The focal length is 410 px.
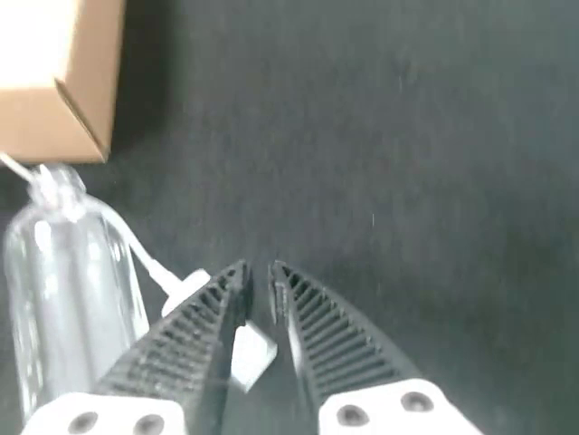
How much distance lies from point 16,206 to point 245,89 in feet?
0.38

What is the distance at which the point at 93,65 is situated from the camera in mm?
170

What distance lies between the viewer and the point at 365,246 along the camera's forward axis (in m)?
0.18

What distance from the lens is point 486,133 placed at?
203 millimetres

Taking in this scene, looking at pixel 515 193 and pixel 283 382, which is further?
pixel 515 193

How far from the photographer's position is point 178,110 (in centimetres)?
20.3

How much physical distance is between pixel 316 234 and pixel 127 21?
0.16 m

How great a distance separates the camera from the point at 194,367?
0.288ft

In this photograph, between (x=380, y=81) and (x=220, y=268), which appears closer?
(x=220, y=268)

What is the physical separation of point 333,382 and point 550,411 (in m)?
0.12

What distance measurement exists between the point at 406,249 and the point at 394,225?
12mm

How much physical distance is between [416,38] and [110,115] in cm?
16.4

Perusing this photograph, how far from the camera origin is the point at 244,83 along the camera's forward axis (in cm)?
21.0

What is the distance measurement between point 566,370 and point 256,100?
178 millimetres

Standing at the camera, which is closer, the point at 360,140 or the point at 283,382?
the point at 283,382

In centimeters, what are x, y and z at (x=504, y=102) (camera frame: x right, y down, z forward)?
(11.2, -5.6, 21.0)

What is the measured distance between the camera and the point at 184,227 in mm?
180

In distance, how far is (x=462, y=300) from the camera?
17.1 cm

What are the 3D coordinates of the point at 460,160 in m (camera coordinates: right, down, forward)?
(0.084, -0.025, 0.196)

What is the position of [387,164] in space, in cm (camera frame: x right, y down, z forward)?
(4.9, -2.3, 19.4)

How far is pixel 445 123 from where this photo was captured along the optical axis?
204 mm
